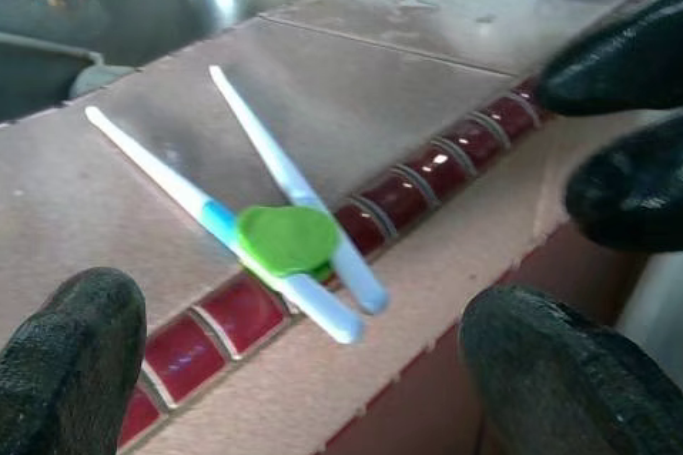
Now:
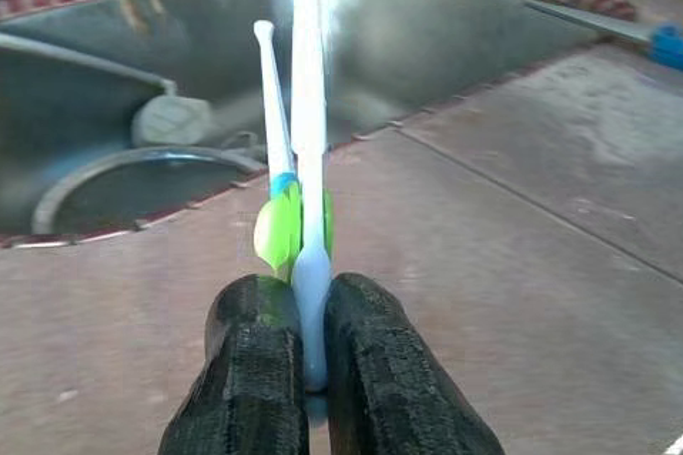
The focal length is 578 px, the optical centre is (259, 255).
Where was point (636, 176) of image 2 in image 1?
[433, 11]
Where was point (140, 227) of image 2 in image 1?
[66, 105]
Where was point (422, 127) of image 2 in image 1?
[282, 13]
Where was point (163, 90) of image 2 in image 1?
[92, 62]
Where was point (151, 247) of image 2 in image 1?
[74, 114]
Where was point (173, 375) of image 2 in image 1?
[93, 169]
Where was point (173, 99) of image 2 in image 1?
[101, 67]
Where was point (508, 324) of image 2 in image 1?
[327, 103]
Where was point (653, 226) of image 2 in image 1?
[438, 36]
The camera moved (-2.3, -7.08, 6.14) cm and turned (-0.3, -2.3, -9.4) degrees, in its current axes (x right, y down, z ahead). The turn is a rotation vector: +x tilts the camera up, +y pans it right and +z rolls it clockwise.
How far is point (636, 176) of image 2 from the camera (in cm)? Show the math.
Same point in image 1: (433, 11)
Lens distortion: small
With the camera's turn undone = (433, 11) rotated by (0.3, 2.3, 9.4) degrees = (498, 38)
Parallax in x = 498 - 636 = -138 px
Pixels from centre = 498 - 259 = 239 px
Depth = (focal length · move right - pixels from centre · move ahead) / parallax = (578 · (-2.3) - 239 · 6.14) / (-138) = (-1329.4 - 1467.46) / (-138) = -2796.86 / (-138) = 20.3 cm
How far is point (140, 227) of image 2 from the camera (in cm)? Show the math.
Same point in image 1: (66, 105)
Lens distortion: small
With the camera's turn undone = (66, 105) rotated by (0.3, 2.3, 9.4) degrees = (118, 76)
Parallax in y = 76 - 227 = -151 px
Pixels from centre = 76 - 255 = -179 px
Depth = (focal length · move down - pixels from centre · move ahead) / parallax = (578 · (-7.08) - (-179) · 6.14) / (-151) = (-4092.24 - (-1099.06)) / (-151) = -2993.18 / (-151) = 19.8 cm
